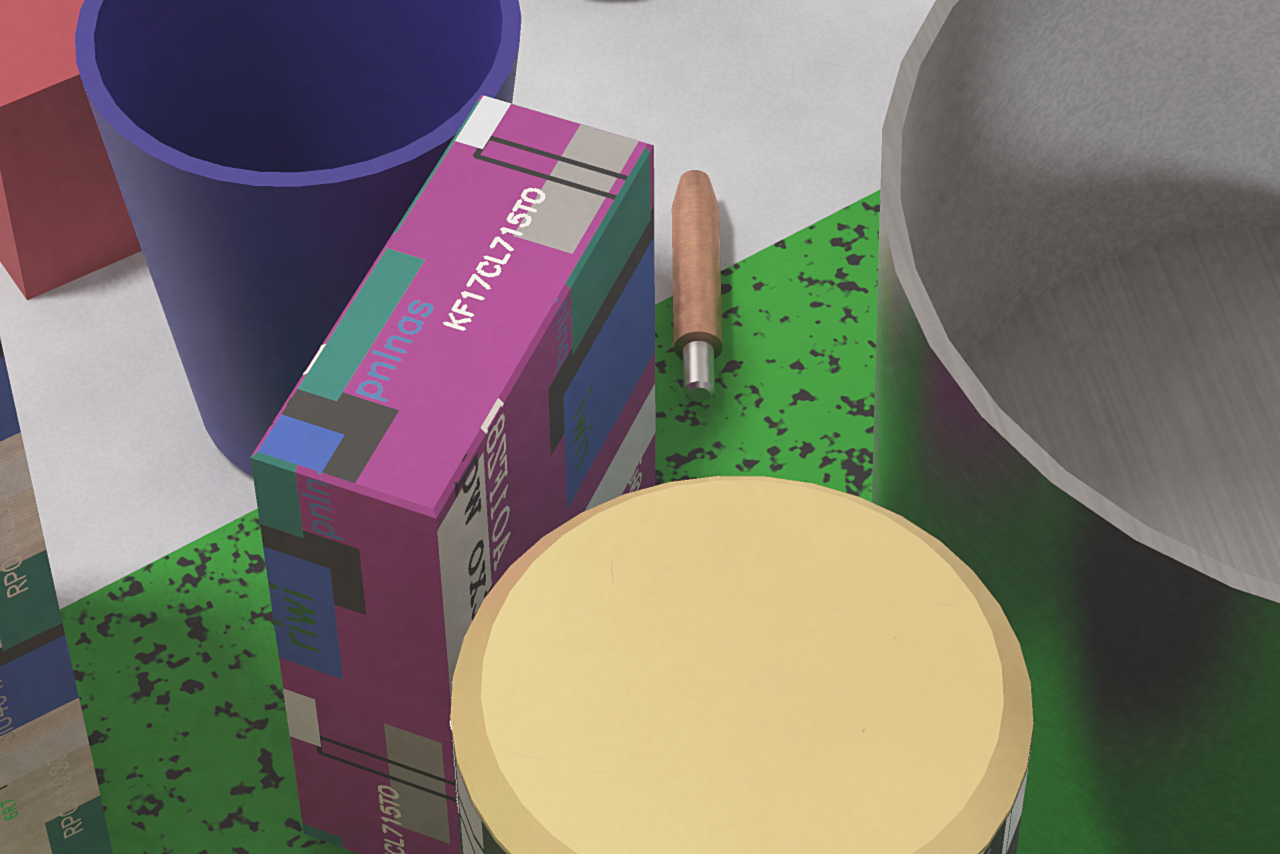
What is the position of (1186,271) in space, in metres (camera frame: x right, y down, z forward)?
(0.099, -0.028, 0.632)

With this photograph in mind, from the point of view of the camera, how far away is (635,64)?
675 millimetres

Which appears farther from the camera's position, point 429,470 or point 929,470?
point 929,470

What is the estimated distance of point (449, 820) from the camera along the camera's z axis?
537 millimetres

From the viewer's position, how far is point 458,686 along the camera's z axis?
1.463 ft

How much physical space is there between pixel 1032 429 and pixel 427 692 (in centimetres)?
14.3

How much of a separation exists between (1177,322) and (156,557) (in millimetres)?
185

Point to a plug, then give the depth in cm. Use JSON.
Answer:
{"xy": [696, 283], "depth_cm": 62.4}

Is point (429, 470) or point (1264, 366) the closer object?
point (429, 470)

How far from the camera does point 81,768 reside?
0.519m

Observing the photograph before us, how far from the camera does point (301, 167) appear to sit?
613mm

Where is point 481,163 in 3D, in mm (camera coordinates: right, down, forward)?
(-24, -39, 522)

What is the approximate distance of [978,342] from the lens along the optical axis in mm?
621

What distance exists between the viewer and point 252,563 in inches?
23.41

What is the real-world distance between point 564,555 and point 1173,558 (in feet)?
0.275

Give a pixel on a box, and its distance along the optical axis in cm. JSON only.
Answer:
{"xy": [451, 451], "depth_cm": 48.6}

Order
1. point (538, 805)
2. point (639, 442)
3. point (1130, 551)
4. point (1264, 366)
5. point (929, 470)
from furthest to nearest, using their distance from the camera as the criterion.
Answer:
point (1264, 366)
point (639, 442)
point (929, 470)
point (1130, 551)
point (538, 805)

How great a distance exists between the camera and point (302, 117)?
606 mm

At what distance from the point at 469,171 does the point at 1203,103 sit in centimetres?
15.5
